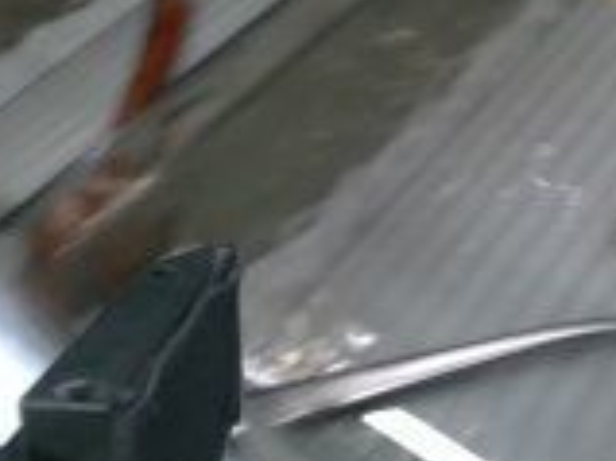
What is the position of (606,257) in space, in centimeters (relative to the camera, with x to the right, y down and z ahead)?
(9.0, 0.8, 24.6)

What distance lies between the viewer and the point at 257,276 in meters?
0.269

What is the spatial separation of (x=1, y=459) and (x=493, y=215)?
215 mm

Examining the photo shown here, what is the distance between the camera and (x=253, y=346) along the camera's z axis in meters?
0.254

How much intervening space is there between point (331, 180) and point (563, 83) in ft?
0.310

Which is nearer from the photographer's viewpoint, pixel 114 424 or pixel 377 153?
pixel 114 424

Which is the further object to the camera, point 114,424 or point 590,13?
point 590,13

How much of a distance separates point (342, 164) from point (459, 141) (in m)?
0.043

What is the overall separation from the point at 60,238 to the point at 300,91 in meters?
0.083

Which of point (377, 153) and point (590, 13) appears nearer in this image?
point (377, 153)

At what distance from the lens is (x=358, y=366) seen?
24.0 centimetres

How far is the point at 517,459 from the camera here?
0.211 m

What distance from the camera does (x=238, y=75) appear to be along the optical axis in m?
0.232

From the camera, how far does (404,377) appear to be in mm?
231

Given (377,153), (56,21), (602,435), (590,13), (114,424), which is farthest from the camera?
(56,21)

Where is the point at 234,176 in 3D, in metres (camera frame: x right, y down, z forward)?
(-0.020, -0.016, 0.248)

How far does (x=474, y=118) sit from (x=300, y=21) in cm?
8.5

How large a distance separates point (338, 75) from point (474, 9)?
0.070 meters

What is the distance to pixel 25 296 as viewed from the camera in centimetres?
21.2

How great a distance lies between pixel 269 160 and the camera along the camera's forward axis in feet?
0.842

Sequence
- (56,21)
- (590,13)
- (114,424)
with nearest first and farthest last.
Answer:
(114,424)
(590,13)
(56,21)

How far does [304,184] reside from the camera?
273 mm

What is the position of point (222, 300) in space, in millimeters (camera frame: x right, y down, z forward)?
(-9, 7, 90)
